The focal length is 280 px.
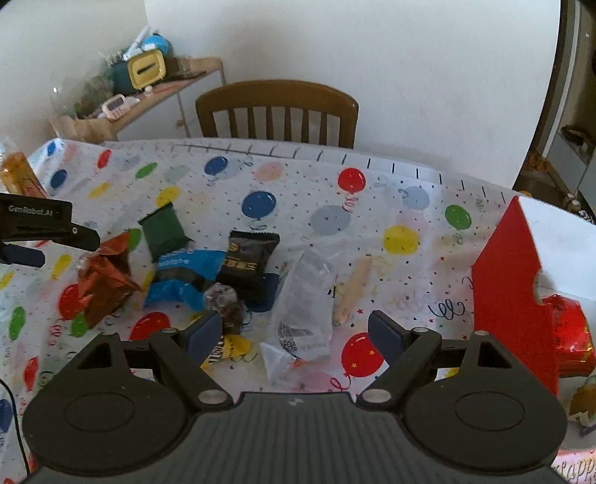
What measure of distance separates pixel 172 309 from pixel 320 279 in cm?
14.7

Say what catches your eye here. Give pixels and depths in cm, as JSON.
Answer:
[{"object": "red box", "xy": [510, 282], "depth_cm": 17.3}]

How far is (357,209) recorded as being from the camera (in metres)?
0.333

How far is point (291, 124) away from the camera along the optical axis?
73.0 centimetres

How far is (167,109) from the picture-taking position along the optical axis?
713 millimetres

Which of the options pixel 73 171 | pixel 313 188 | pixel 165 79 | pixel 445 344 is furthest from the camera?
pixel 165 79

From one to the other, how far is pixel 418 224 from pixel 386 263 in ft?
0.255

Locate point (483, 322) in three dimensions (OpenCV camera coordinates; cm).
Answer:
(17.1, 6.7, 20.4)

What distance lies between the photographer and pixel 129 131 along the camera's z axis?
0.589 meters

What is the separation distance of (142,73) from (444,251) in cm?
102.8

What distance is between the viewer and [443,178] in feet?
1.225

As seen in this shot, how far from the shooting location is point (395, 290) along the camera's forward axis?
10.08 inches

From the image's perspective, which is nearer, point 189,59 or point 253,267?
point 253,267

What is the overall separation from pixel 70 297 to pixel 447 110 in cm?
116.1

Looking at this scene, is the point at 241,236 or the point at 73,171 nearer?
the point at 241,236

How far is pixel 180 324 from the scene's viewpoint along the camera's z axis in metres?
0.241

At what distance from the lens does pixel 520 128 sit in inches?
29.19

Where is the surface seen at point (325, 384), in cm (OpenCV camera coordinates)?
(2.4, 10.7, 20.2)
